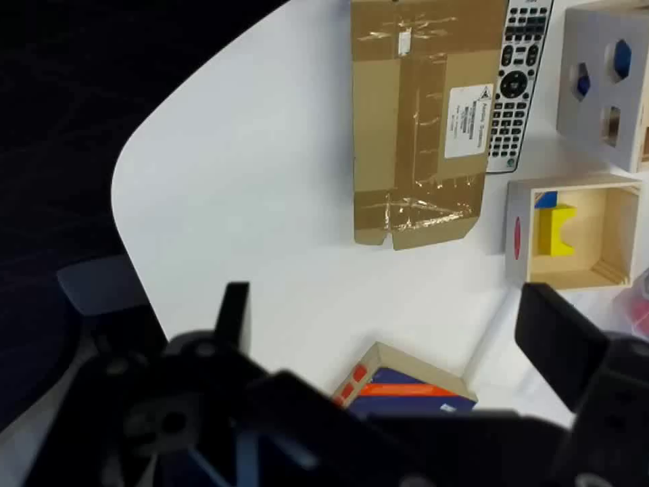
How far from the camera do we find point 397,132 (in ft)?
1.768

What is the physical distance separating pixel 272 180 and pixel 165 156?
0.130 meters

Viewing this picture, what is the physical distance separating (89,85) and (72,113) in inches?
3.82

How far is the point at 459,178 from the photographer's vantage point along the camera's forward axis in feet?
1.908

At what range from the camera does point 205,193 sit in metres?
0.607

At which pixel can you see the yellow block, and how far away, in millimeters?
(556, 230), 640 millimeters

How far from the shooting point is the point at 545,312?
0.146 metres

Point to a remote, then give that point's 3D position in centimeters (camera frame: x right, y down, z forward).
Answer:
[519,88], at (21.8, -17.5, 57.6)

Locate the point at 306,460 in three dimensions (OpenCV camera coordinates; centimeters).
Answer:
(-0.3, 3.5, 7.9)

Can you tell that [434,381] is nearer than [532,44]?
No

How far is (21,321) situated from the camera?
63.69 inches

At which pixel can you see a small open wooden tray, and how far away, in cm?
[574,279], 66.6 cm

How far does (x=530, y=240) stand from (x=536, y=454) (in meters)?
0.561

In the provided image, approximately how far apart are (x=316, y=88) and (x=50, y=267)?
1.329 meters

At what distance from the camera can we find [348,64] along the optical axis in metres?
0.552

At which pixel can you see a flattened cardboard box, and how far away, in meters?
[424, 134], 0.547 meters

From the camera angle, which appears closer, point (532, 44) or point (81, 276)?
point (532, 44)

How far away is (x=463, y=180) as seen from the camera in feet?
1.915

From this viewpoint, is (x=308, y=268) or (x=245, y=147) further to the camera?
(x=308, y=268)

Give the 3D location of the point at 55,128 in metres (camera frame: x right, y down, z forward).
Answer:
(-0.754, -0.322, 1.342)

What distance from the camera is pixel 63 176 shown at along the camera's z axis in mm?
1405
